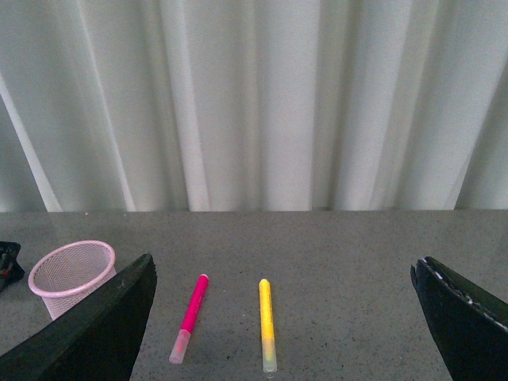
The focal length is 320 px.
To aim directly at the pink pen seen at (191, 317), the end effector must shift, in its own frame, down.
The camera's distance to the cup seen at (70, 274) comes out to 379 millimeters.
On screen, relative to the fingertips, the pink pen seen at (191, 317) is lower.
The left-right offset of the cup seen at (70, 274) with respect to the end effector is 231 millimeters to the left.
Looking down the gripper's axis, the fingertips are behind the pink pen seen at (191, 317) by 196 millimeters.
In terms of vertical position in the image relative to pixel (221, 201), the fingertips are further down.
